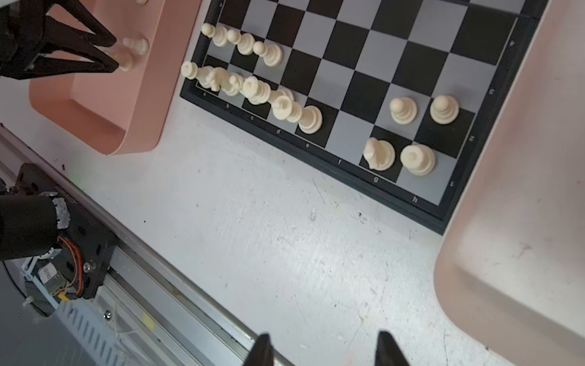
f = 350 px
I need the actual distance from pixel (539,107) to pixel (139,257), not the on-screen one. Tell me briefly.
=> Roughly 0.363 meters in a straight line.
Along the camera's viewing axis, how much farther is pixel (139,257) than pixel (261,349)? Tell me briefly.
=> Looks like 0.280 meters.
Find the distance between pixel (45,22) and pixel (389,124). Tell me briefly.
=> approx 0.284 meters
